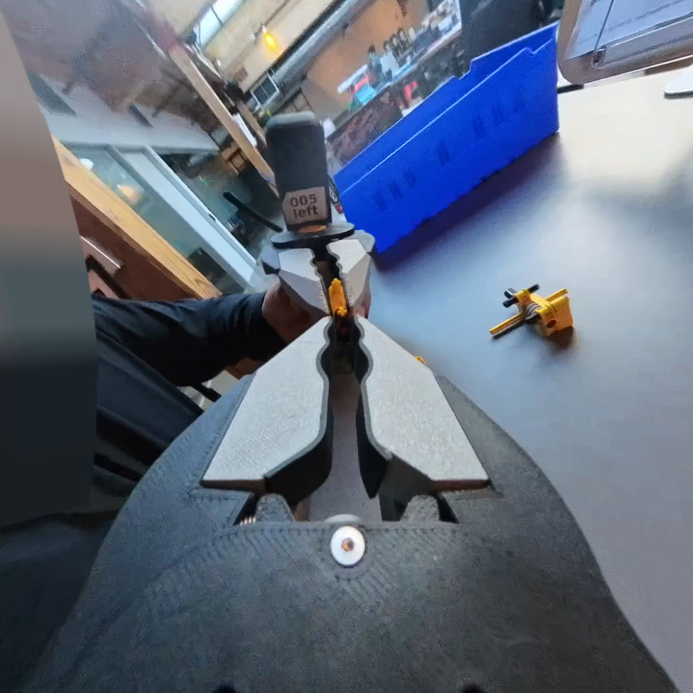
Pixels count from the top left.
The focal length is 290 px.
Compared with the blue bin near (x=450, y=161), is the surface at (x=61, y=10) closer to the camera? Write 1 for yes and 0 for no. 0
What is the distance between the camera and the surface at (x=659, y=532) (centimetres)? Roughly 11.0 centimetres from the viewpoint.
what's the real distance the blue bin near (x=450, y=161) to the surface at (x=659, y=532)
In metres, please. It comes to 0.400 metres.
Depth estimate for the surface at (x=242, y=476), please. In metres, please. Estimated at 0.065 metres.
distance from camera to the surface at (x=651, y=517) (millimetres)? Close to 114 millimetres.
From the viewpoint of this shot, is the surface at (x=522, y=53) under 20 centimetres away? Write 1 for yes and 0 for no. 0
